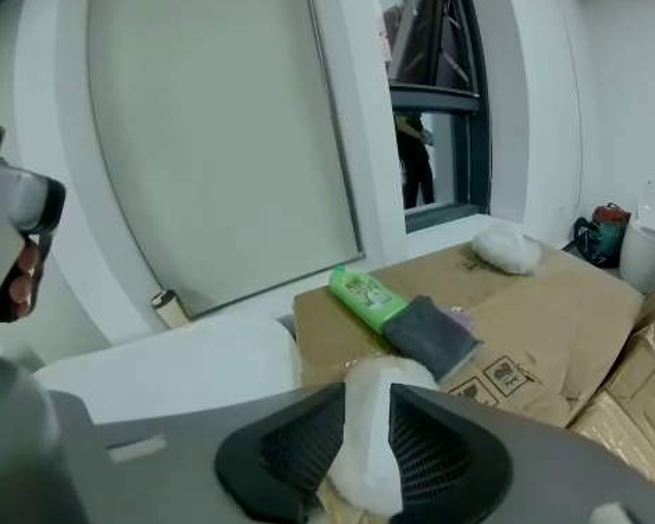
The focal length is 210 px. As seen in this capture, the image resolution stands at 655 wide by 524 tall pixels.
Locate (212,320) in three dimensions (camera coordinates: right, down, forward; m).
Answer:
(-0.354, 0.167, 0.601)

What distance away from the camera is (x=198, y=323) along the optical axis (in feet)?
1.983

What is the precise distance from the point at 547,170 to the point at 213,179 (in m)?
1.593

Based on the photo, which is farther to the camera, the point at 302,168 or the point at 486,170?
the point at 486,170

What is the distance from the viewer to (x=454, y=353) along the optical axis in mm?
258

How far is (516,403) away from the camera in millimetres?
170

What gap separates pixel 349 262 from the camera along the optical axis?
892mm

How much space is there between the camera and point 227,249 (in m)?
0.767

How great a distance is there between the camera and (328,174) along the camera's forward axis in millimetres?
748

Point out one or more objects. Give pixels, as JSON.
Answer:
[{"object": "tub", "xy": [175, 360]}]

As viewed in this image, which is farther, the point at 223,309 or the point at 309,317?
the point at 223,309

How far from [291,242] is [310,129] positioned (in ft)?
1.331

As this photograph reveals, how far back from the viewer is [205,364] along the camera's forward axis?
0.472 meters

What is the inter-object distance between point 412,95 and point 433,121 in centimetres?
38.9

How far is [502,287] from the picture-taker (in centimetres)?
35.2

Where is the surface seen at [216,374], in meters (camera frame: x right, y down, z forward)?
(-0.273, 0.255, 0.441)

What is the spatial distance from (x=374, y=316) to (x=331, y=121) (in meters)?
0.676
